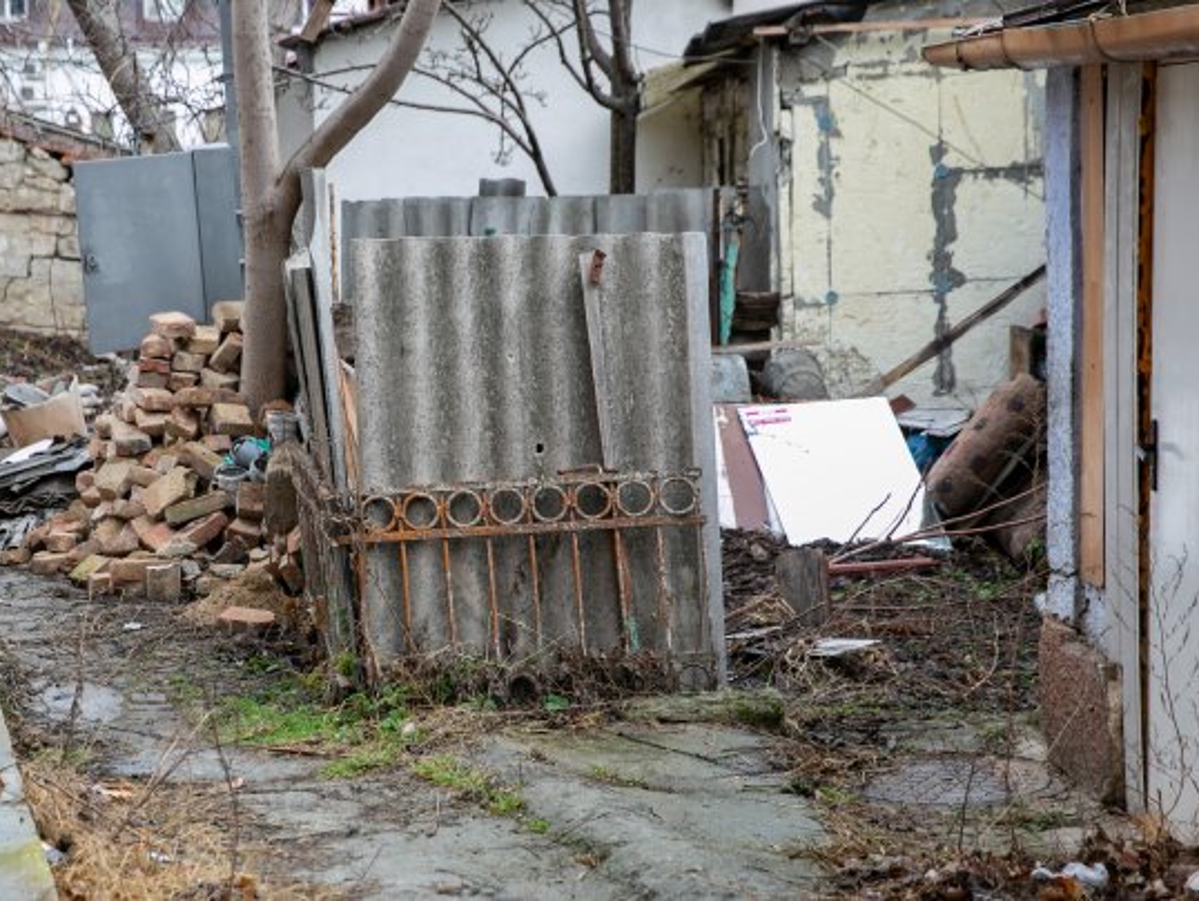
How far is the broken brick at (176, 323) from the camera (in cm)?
1206.2
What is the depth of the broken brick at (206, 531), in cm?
1067.2
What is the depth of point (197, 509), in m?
10.84
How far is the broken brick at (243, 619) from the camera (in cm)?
910.9
